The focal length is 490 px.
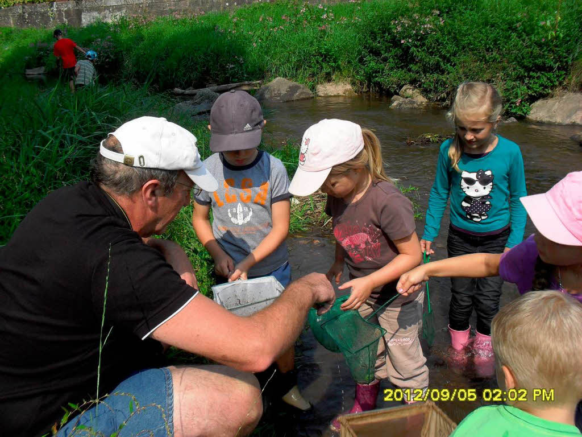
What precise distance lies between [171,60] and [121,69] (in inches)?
90.3

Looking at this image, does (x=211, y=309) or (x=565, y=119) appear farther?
(x=565, y=119)

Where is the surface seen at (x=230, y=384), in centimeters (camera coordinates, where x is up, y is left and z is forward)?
(-66, 24, 195)

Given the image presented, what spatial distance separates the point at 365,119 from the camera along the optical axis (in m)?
10.1

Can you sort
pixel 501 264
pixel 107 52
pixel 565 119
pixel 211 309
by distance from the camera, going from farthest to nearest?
1. pixel 107 52
2. pixel 565 119
3. pixel 501 264
4. pixel 211 309

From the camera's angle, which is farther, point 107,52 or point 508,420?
point 107,52

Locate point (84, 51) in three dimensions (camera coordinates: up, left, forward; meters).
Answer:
(4.35, 5.39, 12.76)

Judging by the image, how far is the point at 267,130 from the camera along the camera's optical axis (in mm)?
8820

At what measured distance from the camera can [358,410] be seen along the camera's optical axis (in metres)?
2.64

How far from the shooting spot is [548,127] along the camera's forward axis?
8734mm

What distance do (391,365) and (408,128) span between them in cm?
746

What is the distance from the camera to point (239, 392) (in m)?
1.96

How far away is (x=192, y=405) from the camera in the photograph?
73.1 inches

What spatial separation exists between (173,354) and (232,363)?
1288 millimetres

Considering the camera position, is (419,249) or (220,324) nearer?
(220,324)

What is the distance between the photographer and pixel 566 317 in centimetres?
139

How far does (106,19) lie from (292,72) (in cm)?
1099

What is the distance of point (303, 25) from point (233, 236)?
1234 cm

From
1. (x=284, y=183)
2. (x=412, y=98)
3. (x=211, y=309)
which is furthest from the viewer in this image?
(x=412, y=98)

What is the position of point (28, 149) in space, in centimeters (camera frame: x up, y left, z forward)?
(57, 217, 405)

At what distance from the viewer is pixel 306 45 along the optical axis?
12812 millimetres

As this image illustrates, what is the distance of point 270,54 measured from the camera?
43.4 ft

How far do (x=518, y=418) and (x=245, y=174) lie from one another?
6.07ft
